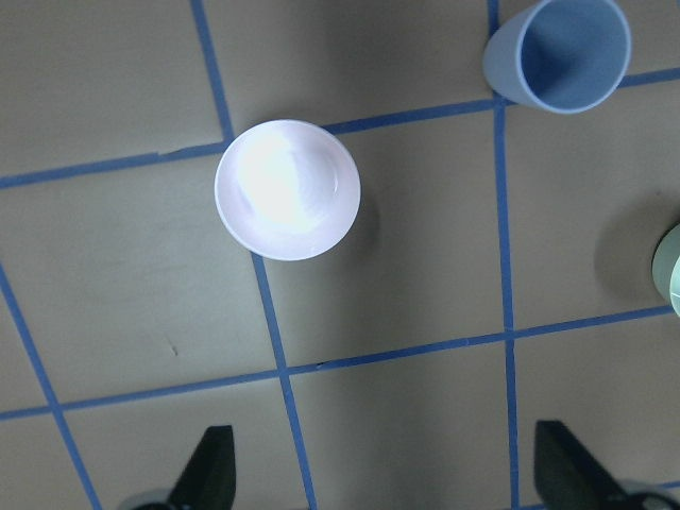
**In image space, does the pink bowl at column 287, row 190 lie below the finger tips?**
No.

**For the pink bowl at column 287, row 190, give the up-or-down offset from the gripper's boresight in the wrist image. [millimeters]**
That's 85 millimetres up, gripper frame.

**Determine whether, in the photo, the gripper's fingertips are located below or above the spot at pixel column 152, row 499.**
In the photo, the gripper's fingertips are above the spot at pixel column 152, row 499.

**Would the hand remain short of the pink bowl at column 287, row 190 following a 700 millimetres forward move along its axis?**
no

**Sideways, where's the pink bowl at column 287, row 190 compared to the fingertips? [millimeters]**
Something like 65 millimetres left.

